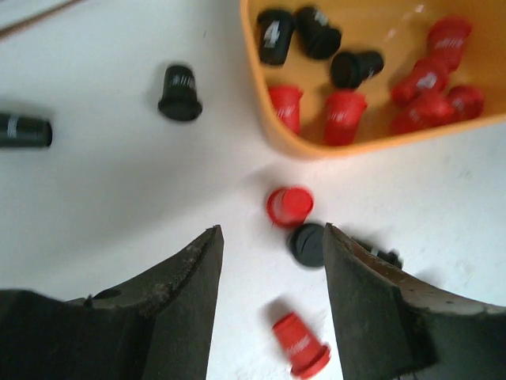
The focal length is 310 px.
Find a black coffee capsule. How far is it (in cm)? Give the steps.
Location: (277, 23)
Edge pixels: (260, 37), (291, 37)
Size in pixels = 291 - 260 = 31 px
Actual size ≈ 2.8 cm
Distance = focal length · actual size / size in pixels = 310 · 2.8 / 31 = 28.0 cm
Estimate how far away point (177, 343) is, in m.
0.081
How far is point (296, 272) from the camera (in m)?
0.266
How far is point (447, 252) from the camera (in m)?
0.289
